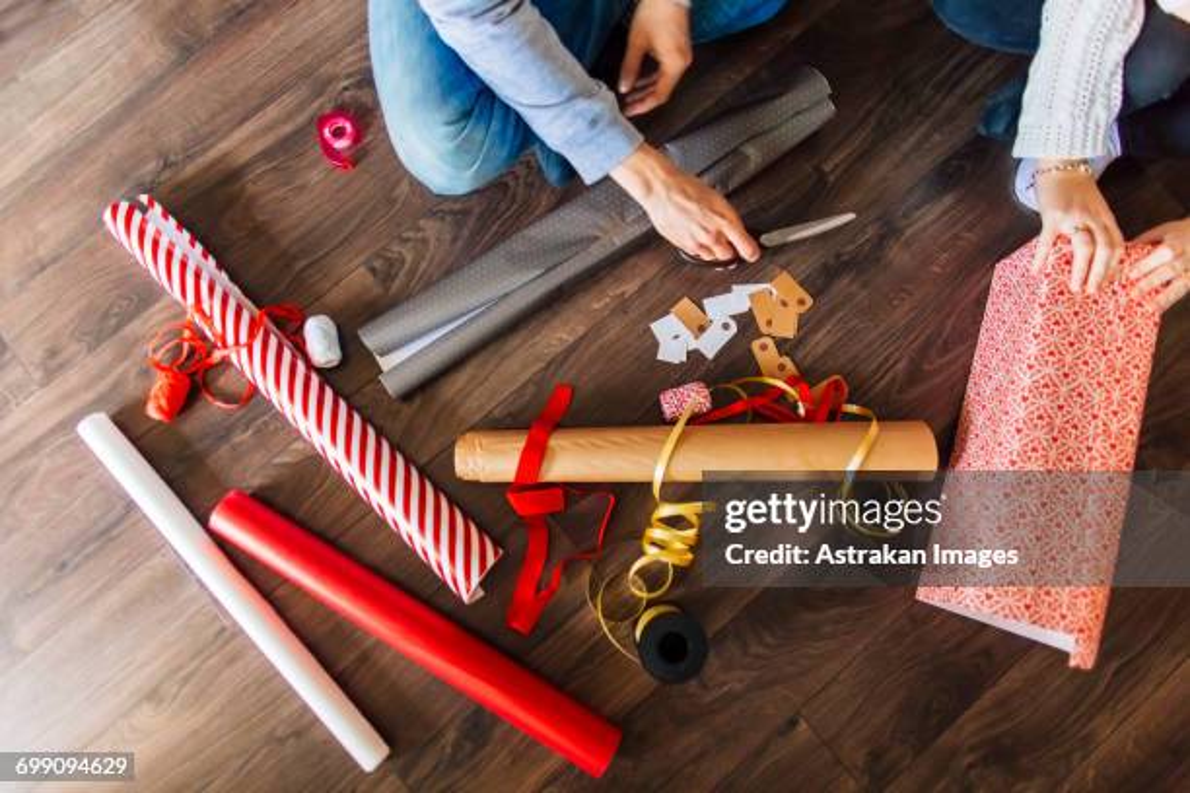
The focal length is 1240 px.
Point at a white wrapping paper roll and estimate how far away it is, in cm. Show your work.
Pixel: (234, 591)
Endpoints: (86, 420), (378, 762)
Size in pixels = √((378 − 86)² + (762 − 420)²) = 450 px
Real size ≈ 62.2 cm
Distance from the camera = focal length × real size ÷ size in pixels = 1240 × 62.2 ÷ 450 = 171.4 cm
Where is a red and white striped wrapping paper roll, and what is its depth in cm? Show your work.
Pixel: (310, 399)
Endpoints: (119, 205), (481, 593)
Size in pixels = √((481 − 119)² + (593 − 205)²) = 531 px
Real size ≈ 73.7 cm
Distance from the camera = focal length × real size ÷ size in pixels = 1240 × 73.7 ÷ 531 = 172.1 cm
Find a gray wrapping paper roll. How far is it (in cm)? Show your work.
Pixel: (578, 240)
Endpoints: (380, 360), (827, 88)
Size in pixels = √((827 − 380)² + (360 − 88)²) = 523 px
Real size ≈ 74.3 cm
Distance from the camera = focal length × real size ÷ size in pixels = 1240 × 74.3 ÷ 523 = 176.2 cm
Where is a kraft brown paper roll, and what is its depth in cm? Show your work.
Pixel: (697, 449)
Endpoints: (455, 457), (934, 446)
Size in pixels = √((934 − 455)² + (457 − 446)²) = 479 px
Real size ≈ 64.3 cm
Distance from the camera = focal length × real size ÷ size in pixels = 1240 × 64.3 ÷ 479 = 166.5 cm
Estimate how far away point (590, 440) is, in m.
1.683
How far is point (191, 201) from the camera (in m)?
1.852
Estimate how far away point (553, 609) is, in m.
1.745
